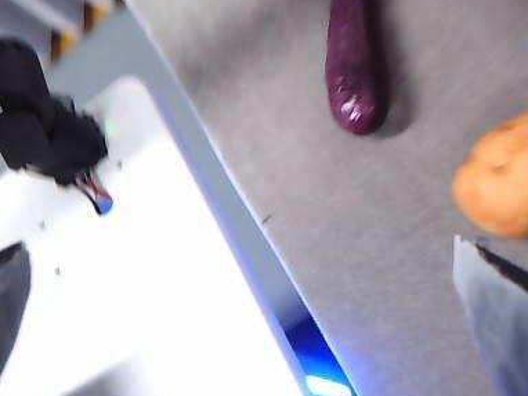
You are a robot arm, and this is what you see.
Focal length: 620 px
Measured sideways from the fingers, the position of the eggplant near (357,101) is 7.1 centimeters right.
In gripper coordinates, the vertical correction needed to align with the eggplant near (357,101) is 5.7 centimeters down.
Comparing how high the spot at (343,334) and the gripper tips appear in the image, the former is lower.
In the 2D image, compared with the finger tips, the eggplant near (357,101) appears higher.
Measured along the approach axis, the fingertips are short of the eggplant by 28.6 centimeters.
